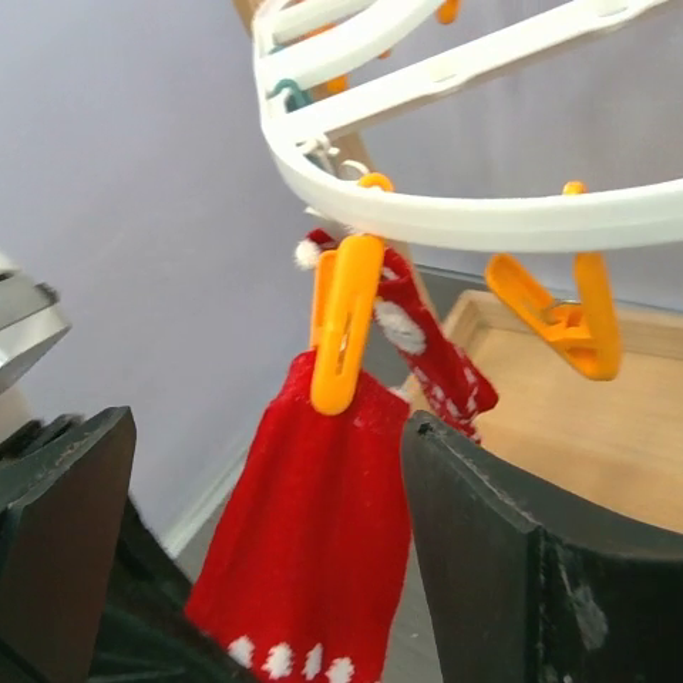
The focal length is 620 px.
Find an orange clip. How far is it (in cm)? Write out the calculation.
Pixel: (340, 329)
Edges: (322, 412), (355, 235)
Span in the image = sqrt((355 - 322)**2 + (412 - 235)**2) = 180 px
Physical span ~ 5.9 cm
Distance from the camera = focal length * physical span / span in the image = 620 * 5.9 / 180 = 20.3 cm
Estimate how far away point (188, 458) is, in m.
0.823
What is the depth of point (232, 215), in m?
0.772
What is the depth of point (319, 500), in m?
0.209
